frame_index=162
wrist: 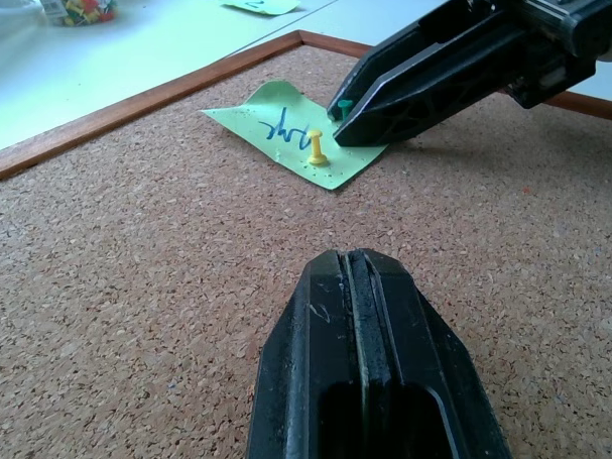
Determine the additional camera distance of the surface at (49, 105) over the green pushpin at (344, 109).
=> 4.2 centimeters
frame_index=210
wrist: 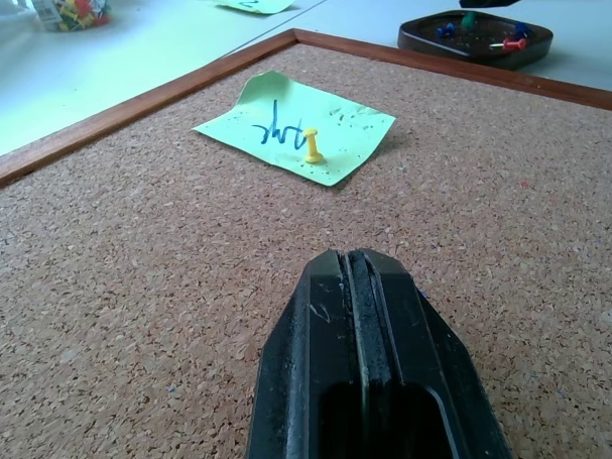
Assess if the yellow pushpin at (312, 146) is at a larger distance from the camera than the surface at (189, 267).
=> Yes
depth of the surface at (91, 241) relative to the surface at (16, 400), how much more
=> 4.0 centimeters
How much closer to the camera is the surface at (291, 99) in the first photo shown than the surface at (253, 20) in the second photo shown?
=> 14.5 centimeters
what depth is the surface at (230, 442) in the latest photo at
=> 8.6 centimeters
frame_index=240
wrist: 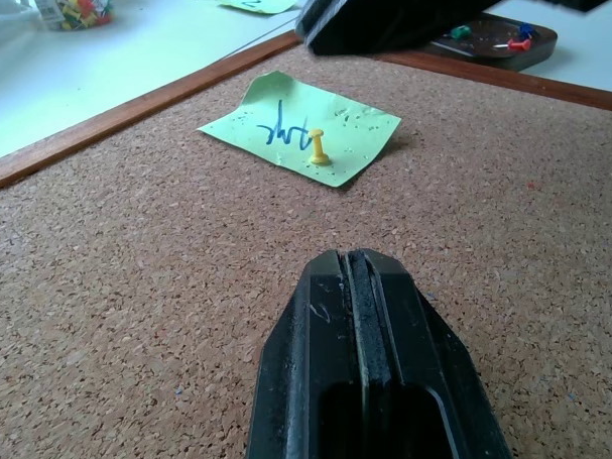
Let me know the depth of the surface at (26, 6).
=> 34.1 centimeters
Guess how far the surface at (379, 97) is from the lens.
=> 20.9 centimeters
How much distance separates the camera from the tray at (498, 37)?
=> 26.4 centimeters
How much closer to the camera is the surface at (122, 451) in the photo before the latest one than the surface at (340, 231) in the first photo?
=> 5.0 centimeters
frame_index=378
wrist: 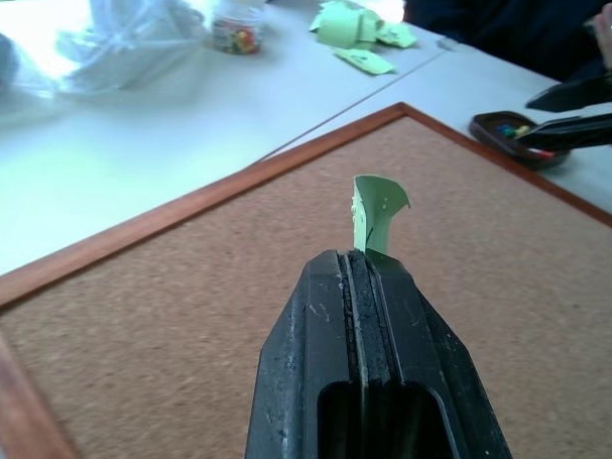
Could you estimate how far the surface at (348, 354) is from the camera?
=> 6.2 centimeters
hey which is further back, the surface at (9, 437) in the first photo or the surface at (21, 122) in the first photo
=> The surface at (21, 122) in the first photo
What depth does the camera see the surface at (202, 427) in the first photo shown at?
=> 8.7 centimeters
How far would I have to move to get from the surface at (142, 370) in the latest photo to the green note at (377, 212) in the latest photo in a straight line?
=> 13.4 centimeters
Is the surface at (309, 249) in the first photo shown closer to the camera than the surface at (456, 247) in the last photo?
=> Yes
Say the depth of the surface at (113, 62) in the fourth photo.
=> 33.1 centimeters
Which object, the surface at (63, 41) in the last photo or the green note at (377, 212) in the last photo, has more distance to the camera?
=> The surface at (63, 41) in the last photo
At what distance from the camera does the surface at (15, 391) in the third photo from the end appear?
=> 9.5 centimeters
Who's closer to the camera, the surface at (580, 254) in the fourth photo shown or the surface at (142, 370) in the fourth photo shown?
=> The surface at (142, 370) in the fourth photo shown
